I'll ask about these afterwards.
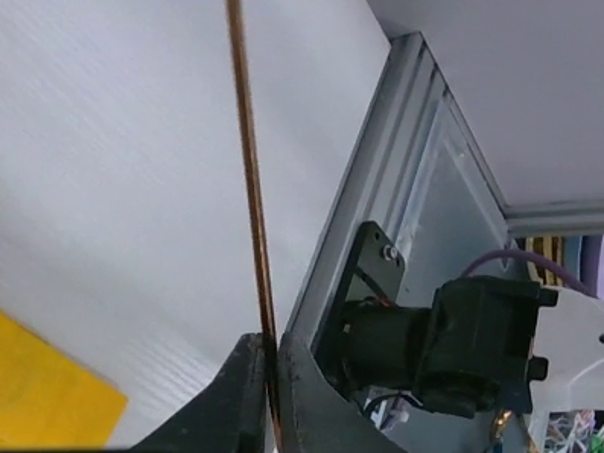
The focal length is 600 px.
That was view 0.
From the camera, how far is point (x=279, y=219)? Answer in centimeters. 41.2 cm
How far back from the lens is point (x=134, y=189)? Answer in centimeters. 31.4 cm
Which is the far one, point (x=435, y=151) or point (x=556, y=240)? Point (x=556, y=240)
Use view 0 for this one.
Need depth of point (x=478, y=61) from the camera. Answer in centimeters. 61.3 cm
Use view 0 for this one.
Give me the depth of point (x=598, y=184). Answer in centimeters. 71.3 cm
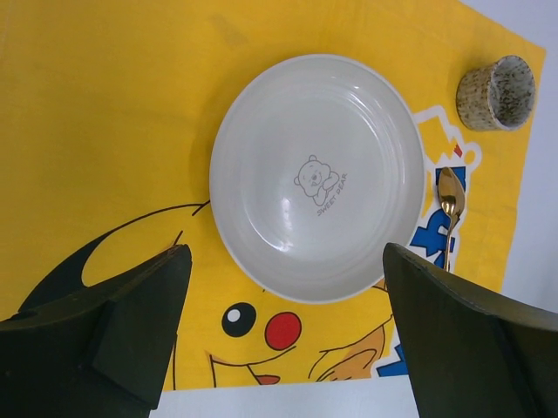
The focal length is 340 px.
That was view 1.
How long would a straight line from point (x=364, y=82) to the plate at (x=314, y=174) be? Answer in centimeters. 8.6 cm
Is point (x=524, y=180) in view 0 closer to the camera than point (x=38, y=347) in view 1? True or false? False
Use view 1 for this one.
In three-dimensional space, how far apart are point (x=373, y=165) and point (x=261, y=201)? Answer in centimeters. 11.2 cm
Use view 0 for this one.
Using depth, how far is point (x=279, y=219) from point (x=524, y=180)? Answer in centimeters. 43.8 cm
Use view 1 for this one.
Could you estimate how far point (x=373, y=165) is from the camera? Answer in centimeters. 31.2 cm
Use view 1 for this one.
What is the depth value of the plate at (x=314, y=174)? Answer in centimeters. 29.0 cm
